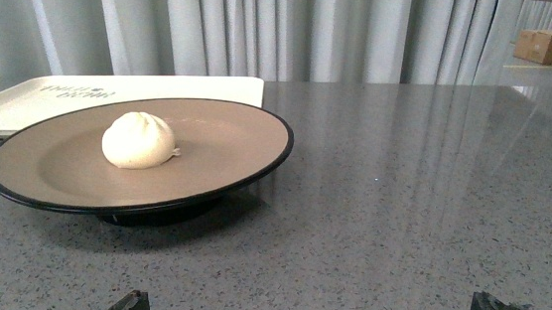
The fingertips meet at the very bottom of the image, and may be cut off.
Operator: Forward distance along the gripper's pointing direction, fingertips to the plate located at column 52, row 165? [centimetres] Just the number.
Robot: 20.9
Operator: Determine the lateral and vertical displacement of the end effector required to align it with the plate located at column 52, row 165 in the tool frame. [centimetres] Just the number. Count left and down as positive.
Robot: (17.9, 5.1)
